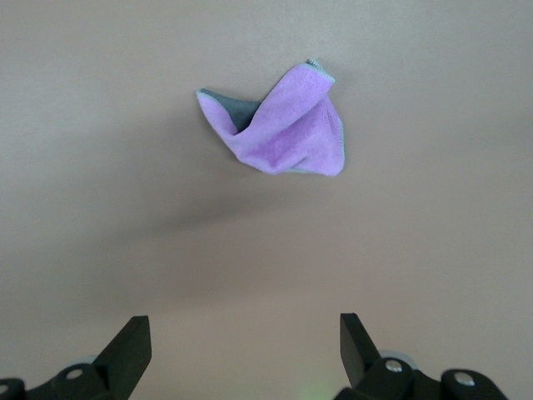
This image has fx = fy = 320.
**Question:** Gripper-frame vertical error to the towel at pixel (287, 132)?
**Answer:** Up 11.6 centimeters.

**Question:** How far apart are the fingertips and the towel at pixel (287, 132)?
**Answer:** Around 27.2 centimeters.

